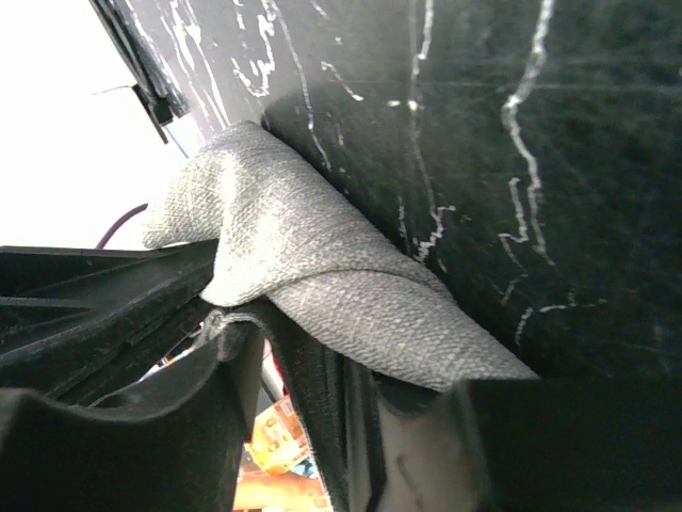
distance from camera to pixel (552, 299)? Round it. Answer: 0.07 metres.
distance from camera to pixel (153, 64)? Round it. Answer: 0.32 metres.
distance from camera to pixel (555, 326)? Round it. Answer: 0.07 metres.
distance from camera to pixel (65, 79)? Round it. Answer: 0.50 metres.
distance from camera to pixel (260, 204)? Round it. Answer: 0.12 metres.
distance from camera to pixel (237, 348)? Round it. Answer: 0.11 metres.
